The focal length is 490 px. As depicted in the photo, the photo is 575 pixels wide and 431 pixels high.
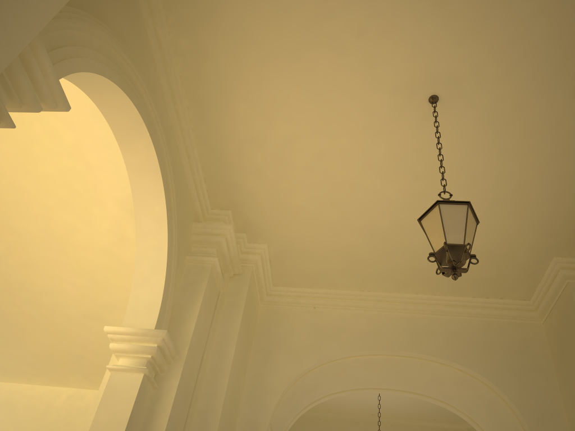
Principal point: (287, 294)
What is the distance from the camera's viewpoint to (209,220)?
695 centimetres

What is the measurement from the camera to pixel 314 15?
477 cm

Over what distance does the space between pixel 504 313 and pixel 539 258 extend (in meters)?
1.09

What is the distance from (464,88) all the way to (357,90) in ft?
3.64

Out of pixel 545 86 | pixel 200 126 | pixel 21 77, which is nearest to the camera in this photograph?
pixel 21 77

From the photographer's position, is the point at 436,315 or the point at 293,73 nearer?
the point at 293,73

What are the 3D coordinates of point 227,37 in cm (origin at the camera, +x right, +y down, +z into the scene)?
(-62, -263, 503)

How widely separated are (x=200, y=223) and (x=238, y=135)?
4.29ft

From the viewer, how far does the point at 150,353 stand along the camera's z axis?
16.8 ft

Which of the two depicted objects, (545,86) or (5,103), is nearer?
(5,103)

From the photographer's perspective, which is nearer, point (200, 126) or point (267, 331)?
point (200, 126)

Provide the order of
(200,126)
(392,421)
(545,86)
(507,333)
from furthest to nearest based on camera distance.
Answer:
(392,421), (507,333), (200,126), (545,86)

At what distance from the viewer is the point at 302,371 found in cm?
735

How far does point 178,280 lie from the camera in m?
6.18

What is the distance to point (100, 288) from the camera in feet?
29.4

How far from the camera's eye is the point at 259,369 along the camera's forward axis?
741 centimetres

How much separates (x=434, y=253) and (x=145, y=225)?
322 cm

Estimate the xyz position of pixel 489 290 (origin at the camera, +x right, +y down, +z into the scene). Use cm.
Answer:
(313, -5, 759)

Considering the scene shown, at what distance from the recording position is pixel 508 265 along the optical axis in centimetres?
712

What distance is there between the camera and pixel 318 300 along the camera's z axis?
26.3 feet

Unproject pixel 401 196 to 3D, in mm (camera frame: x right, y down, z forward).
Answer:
(1480, -1260, 6370)

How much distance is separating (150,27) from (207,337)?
3.55 m

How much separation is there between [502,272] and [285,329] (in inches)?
133
